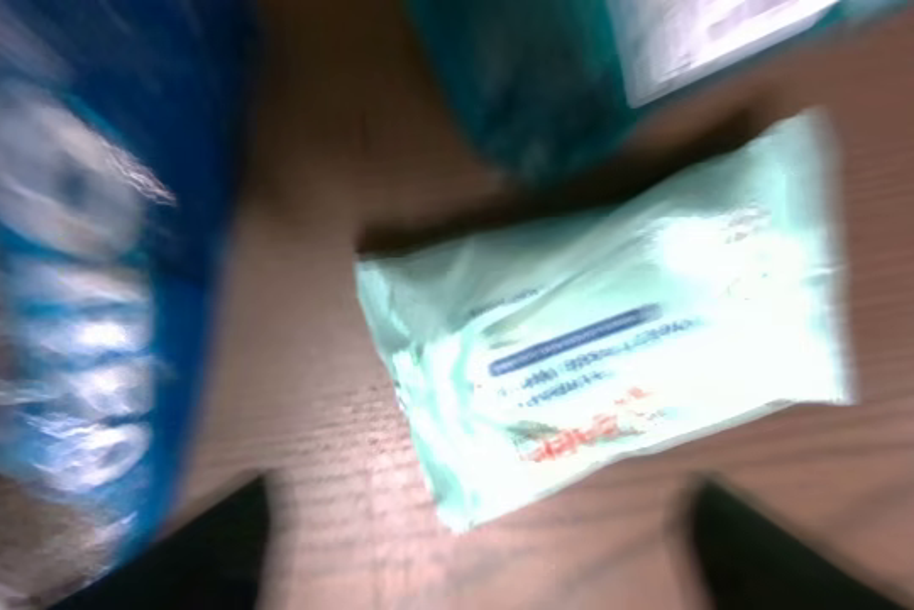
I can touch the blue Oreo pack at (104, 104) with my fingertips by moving 0.077 m to the left, 0.060 m up and 0.049 m forward.
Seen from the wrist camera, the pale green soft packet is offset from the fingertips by 0.032 m to the right.
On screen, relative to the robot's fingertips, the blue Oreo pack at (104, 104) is higher.
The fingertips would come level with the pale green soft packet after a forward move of 0.060 m.
